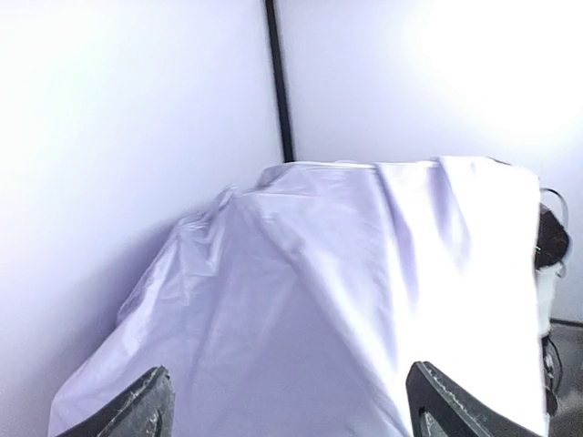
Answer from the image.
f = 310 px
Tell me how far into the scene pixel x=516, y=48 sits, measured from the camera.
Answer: 19.1 inches
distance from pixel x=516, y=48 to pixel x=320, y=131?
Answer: 23.3 inches
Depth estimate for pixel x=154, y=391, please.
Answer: 3.2 inches
